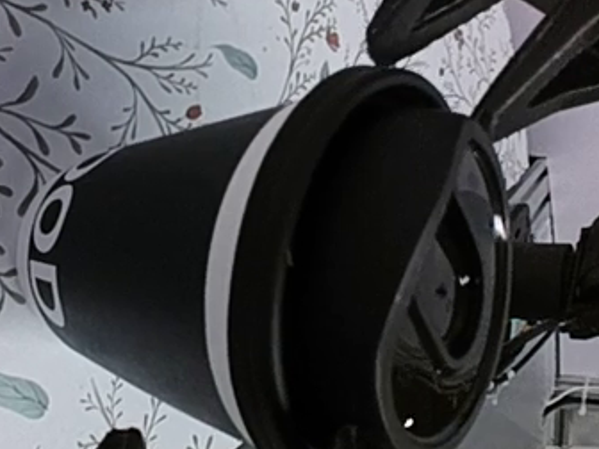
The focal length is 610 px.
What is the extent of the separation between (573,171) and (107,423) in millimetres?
589

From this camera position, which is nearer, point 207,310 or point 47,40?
point 207,310

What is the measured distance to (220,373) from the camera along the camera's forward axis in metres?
0.096

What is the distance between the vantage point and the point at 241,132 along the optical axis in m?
0.109

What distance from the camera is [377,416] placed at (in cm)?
9.2

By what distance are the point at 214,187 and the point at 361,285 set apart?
3.0 cm

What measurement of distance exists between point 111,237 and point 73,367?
0.284 feet

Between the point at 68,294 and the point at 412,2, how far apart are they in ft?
0.380

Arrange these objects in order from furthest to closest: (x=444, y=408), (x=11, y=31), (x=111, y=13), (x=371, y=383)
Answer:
(x=111, y=13)
(x=11, y=31)
(x=444, y=408)
(x=371, y=383)

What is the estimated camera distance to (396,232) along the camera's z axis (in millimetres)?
92

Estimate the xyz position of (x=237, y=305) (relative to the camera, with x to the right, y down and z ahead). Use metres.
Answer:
(-0.009, 0.012, 0.091)

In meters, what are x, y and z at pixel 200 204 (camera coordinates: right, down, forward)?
(-0.017, -0.003, 0.101)

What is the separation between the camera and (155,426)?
0.213m

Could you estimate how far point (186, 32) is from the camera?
0.219m

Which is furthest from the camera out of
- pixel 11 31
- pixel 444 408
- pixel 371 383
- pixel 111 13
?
pixel 111 13

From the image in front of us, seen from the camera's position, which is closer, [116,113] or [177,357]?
[177,357]

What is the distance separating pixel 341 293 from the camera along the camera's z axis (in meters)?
0.092

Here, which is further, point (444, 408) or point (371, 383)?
point (444, 408)

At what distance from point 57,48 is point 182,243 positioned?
0.109m

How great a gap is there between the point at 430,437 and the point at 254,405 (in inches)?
1.50

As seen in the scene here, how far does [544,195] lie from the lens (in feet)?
2.079

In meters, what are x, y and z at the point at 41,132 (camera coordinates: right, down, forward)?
(-0.079, -0.027, 0.173)

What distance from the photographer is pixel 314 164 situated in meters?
0.093
